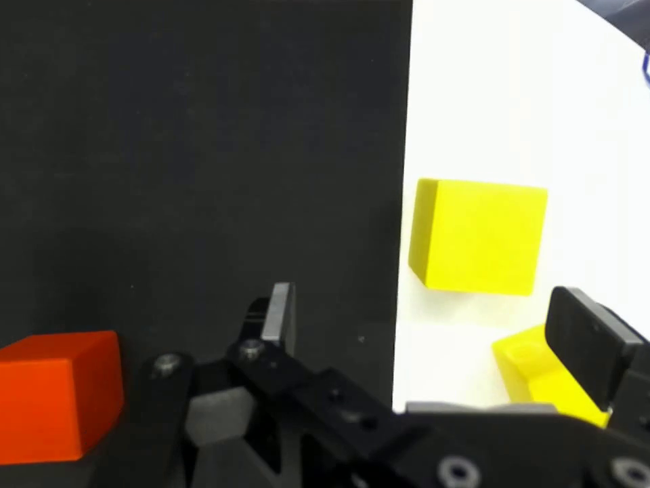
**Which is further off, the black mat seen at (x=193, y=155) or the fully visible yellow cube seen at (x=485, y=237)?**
black mat

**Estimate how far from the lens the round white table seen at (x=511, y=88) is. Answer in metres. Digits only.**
0.263

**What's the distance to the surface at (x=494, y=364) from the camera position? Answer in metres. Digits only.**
0.288

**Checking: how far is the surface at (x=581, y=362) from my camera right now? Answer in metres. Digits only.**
0.141

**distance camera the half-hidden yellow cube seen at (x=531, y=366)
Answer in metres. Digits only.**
0.244

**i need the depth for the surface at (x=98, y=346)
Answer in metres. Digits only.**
0.261

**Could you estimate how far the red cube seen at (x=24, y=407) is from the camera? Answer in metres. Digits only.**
0.232

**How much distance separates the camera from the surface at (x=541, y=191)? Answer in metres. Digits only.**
0.216

